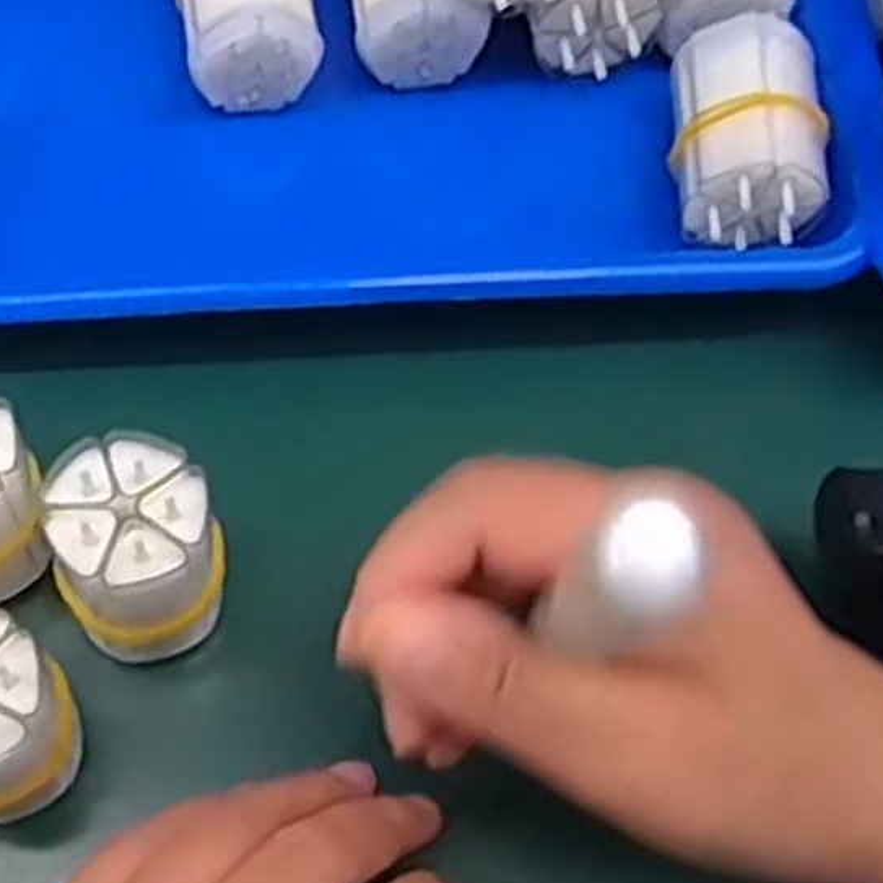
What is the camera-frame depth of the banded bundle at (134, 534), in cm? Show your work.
Edges: (131, 431), (131, 665)
Actual size parallel to the image plane ≈ 5.7 cm
Size in pixels = 665 - 431 = 234 px
Focal length ≈ 1290 px
Distance from the camera = focal length * actual size / size in pixels = 1290 * 5.7 / 234 = 31.4 cm
